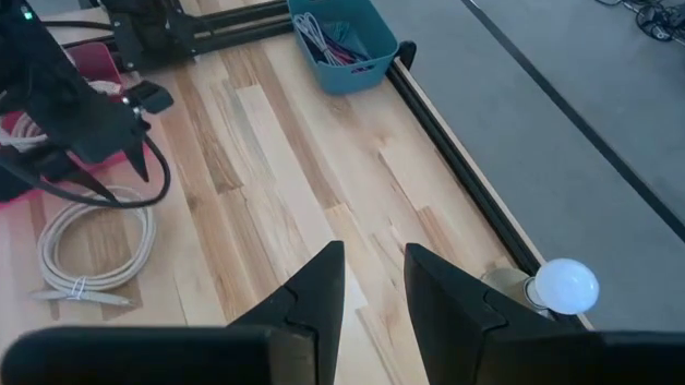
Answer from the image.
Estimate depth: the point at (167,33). 24.0 in.
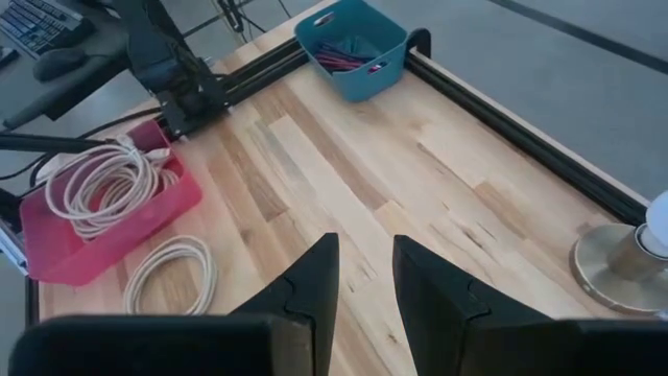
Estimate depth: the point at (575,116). 60.5 in.
